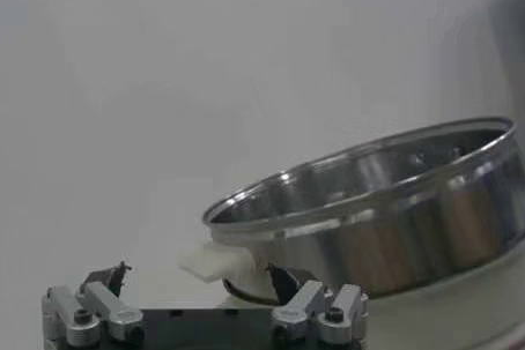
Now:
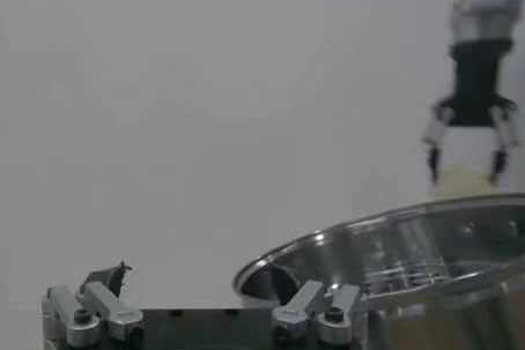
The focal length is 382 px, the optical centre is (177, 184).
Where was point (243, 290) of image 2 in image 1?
[213, 221]
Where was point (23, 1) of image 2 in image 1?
out of view
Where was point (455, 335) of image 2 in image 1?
[399, 234]
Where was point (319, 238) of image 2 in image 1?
[285, 178]
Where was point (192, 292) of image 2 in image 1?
[166, 242]
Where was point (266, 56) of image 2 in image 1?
[230, 5]
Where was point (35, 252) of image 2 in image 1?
[6, 209]
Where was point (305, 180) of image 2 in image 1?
[272, 129]
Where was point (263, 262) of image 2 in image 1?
[232, 201]
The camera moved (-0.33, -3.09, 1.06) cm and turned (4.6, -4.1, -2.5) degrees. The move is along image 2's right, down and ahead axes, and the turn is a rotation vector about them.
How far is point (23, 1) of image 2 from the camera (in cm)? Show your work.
Match in image 1: out of view, so can't triangulate
Estimated depth ≈ 63.3 cm
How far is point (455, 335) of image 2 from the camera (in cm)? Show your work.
Match in image 1: (399, 234)
Lens distortion: small
With the camera's turn undone = (399, 234) rotated by (-4.6, 4.1, 2.5) degrees = (438, 280)
Parallax in y = 280 − 335 = -55 px
Pixels from centre = 280 − 184 = 96 px
Depth = (focal length × move down − pixels from centre × move ahead) ÷ parallax = (382 × (-3.09) − 96 × 1.06) ÷ (-55) = (-1180.38 − 101.76) ÷ (-55) = -1282.14 ÷ (-55) = 23.3 cm
